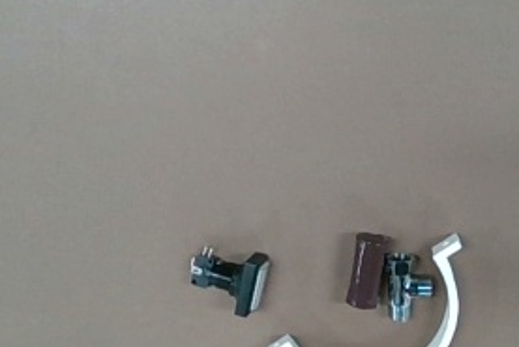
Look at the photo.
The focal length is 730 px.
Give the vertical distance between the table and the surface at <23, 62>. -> Approx. 0.000 meters.
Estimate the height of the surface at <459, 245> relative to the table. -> Approx. 0.018 meters.
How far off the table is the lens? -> Approx. 0.615 meters.
